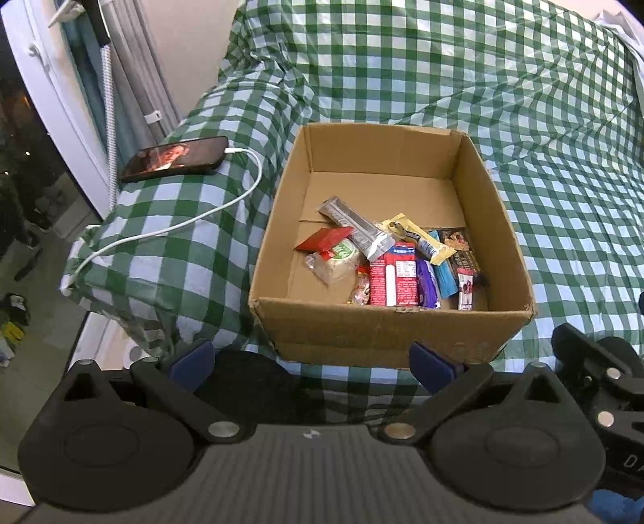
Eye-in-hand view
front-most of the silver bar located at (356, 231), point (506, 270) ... Point (506, 270).
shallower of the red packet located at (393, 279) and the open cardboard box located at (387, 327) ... The open cardboard box.
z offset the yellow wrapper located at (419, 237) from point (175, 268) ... 9.6 cm.
